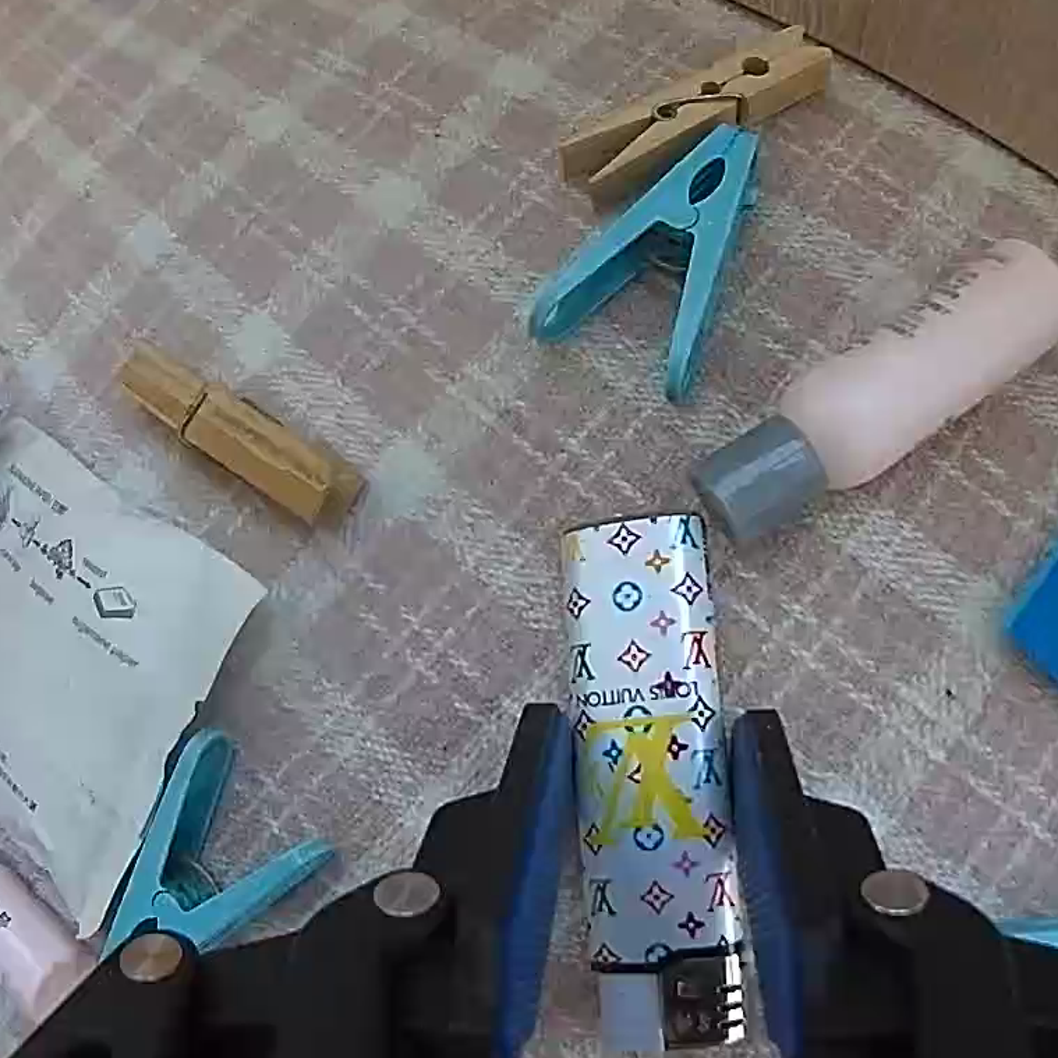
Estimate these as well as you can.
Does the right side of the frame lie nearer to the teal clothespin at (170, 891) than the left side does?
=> No
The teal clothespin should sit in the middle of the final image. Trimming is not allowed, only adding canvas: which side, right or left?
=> Left
